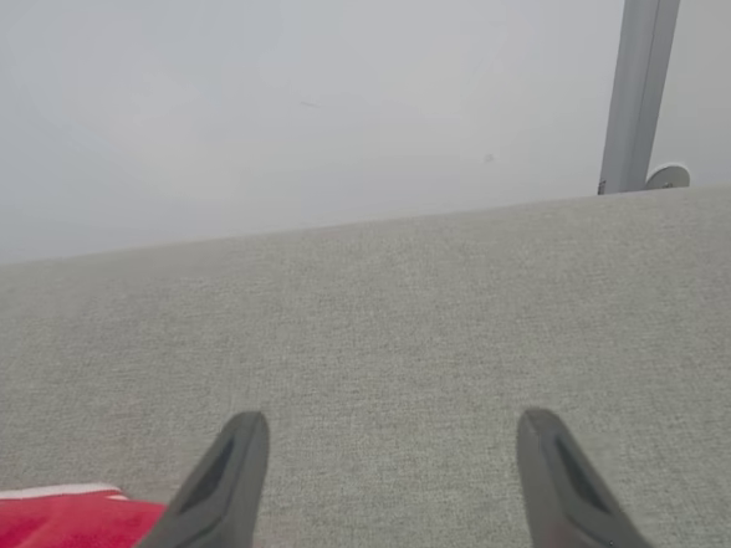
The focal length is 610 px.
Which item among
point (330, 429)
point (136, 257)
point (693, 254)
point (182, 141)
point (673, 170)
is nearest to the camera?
point (330, 429)

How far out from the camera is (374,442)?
0.245 meters

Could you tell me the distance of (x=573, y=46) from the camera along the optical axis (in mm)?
504

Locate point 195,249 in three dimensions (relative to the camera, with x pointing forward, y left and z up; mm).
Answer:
(401, 109, 15)

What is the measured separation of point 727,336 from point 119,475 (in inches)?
10.79

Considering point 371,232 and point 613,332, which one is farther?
point 371,232

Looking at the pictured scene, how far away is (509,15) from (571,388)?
337mm

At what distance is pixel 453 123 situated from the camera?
53.4 centimetres

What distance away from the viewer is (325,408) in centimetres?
26.3

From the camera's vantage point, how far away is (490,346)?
0.285 metres

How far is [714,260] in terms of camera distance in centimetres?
32.7

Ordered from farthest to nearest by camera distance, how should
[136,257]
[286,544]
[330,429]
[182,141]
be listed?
1. [182,141]
2. [136,257]
3. [330,429]
4. [286,544]

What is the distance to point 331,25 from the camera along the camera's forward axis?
484 millimetres

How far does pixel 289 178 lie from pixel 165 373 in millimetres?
293

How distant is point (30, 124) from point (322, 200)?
0.243m

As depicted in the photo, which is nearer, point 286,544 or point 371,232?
point 286,544

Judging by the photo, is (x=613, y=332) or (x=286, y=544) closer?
(x=286, y=544)

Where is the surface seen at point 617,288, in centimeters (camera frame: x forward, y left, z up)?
(31.3, -13.0, -0.8)

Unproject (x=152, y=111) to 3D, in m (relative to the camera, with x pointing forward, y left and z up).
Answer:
(0.508, 0.170, 0.130)

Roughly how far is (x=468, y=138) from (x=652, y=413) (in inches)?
13.51

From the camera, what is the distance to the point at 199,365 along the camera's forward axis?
0.292m

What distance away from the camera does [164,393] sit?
27.8cm

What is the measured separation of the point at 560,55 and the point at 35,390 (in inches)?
17.56
